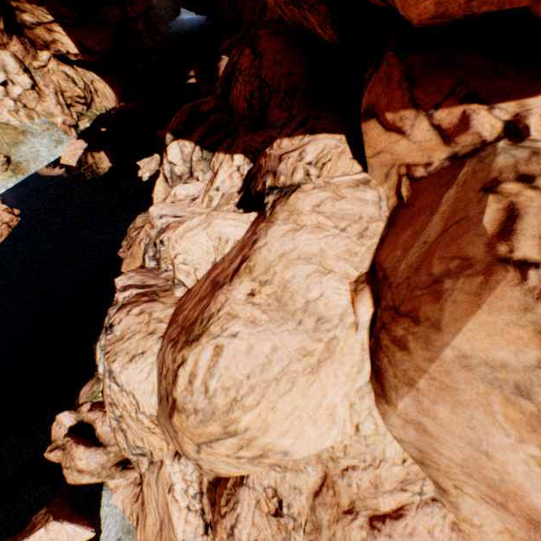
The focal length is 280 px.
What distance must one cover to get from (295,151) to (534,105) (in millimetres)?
5100

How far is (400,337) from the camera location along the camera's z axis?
4.68 m

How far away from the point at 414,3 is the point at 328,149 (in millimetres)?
3299

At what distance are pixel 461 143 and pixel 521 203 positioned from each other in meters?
2.00

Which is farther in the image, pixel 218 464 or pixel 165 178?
pixel 165 178

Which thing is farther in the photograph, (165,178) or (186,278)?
(165,178)

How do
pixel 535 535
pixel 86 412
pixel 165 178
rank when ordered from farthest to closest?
pixel 165 178 → pixel 86 412 → pixel 535 535

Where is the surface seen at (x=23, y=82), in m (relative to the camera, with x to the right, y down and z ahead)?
(-20.28, -15.50, 22.78)

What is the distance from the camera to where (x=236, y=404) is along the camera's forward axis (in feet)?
15.6

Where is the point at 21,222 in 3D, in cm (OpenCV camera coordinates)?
(-1740, -339, 1935)

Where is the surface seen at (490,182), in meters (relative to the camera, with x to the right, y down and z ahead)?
(3.56, -1.44, 4.53)

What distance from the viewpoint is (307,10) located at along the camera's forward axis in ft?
31.5

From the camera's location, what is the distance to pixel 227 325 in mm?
5252

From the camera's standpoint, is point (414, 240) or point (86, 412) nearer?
point (414, 240)

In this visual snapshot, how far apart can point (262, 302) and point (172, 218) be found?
8.68 metres

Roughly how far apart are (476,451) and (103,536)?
12761 millimetres

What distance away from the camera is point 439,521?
4.29 m

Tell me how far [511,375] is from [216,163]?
14025mm

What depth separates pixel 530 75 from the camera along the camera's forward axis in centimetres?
566

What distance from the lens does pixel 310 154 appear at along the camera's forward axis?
7891mm

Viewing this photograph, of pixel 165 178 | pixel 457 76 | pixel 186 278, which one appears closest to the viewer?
pixel 457 76

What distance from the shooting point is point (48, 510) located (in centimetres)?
1010

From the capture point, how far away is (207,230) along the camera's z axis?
7719 mm
